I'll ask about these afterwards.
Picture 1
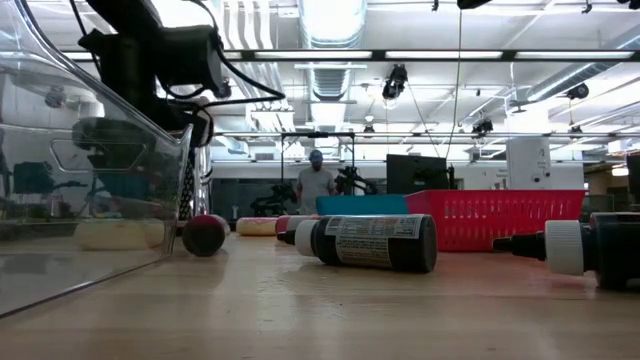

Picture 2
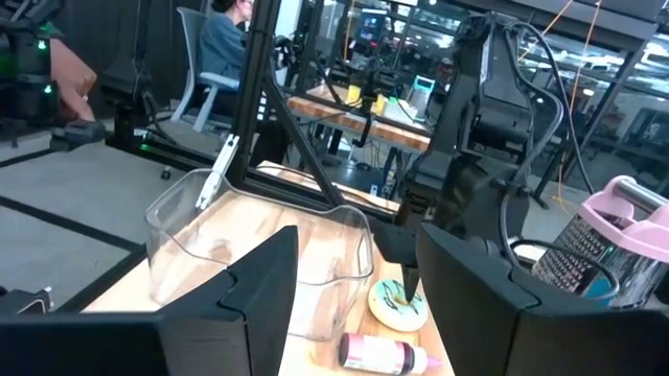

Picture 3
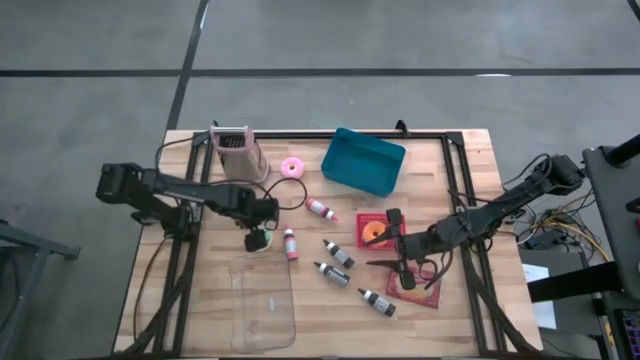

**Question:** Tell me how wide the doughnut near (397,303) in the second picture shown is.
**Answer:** 51 mm

